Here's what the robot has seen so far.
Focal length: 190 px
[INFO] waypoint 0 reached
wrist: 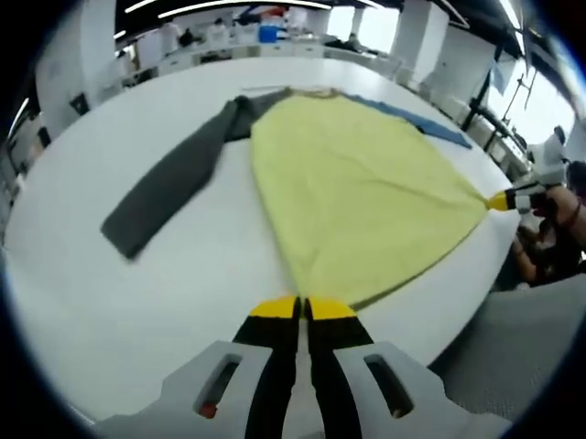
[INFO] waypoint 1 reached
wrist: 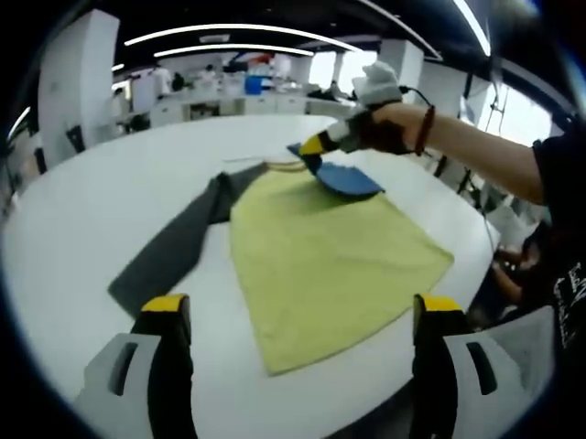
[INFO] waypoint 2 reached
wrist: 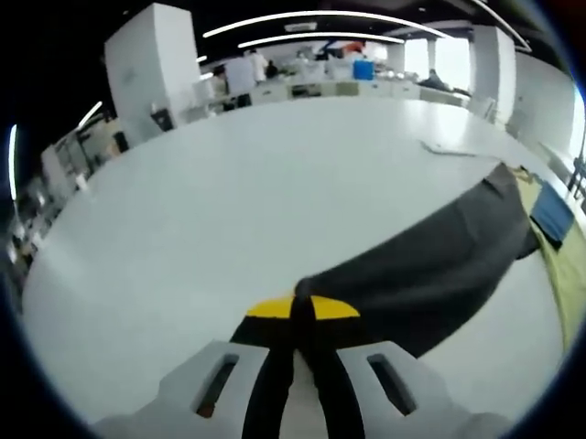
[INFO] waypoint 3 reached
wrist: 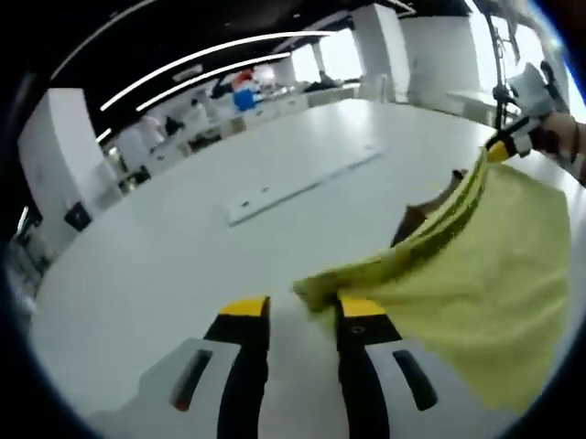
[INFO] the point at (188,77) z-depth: 390 cm
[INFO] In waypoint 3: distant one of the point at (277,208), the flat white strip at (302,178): the flat white strip at (302,178)
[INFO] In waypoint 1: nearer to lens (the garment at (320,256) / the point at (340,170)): the garment at (320,256)
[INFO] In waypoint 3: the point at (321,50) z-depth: 404 cm
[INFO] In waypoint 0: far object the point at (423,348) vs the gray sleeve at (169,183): the gray sleeve at (169,183)
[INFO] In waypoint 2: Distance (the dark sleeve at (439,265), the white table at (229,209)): 22 cm
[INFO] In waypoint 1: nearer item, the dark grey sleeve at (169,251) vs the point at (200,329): the point at (200,329)
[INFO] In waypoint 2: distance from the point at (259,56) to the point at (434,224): 422 cm
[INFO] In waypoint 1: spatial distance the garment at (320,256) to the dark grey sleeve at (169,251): 22 cm
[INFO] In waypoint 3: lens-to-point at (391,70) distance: 275 cm
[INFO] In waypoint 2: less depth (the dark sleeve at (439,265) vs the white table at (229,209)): the dark sleeve
